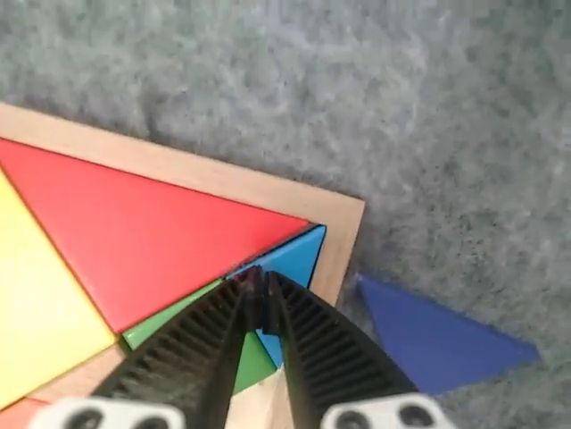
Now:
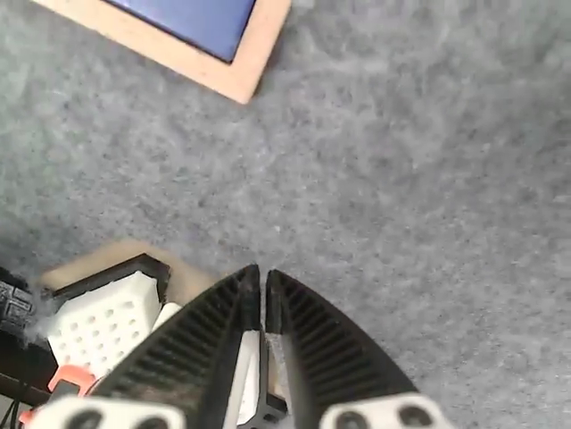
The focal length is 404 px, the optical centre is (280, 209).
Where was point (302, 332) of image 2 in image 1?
on the gripper
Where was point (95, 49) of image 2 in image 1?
out of view
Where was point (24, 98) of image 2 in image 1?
out of view
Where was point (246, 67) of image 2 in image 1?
out of view
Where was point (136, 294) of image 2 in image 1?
out of view
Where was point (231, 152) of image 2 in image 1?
out of view
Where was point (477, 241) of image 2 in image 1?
out of view
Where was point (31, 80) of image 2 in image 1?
out of view
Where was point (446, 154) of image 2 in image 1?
out of view
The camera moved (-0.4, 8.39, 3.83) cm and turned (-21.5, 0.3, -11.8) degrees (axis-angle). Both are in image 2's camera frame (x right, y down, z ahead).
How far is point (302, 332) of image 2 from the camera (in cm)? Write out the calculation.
In image 1: it moves with the camera, so can't triangulate
Estimated depth ≈ 10.0 cm
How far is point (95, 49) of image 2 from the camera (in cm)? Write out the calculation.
In image 1: out of view, so can't triangulate
Estimated depth ≈ 13.5 cm
